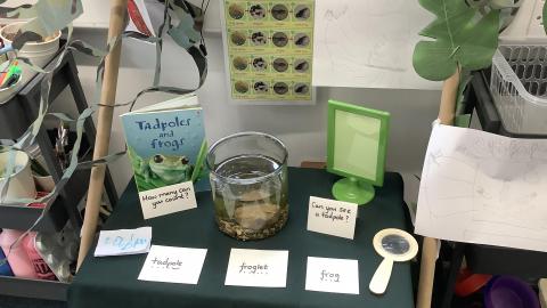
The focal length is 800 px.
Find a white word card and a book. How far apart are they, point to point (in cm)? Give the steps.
White word card: at (173, 265), depth ≈ 134.7 cm
Book: at (165, 152), depth ≈ 145.3 cm
Offset in the image plane ≈ 19.3 cm
Depth offset = 145.3 - 134.7 = 10.6 cm
Straight-line distance = √(offset in the image plane² + depth offset²) = √(19.3² + 10.6²) = 22.0 cm
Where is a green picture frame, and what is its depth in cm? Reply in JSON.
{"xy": [381, 139], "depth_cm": 137.4}
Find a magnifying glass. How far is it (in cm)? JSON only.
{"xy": [391, 254], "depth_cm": 133.9}
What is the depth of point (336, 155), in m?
1.453
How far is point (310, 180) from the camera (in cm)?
151.6
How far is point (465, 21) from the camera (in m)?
1.104
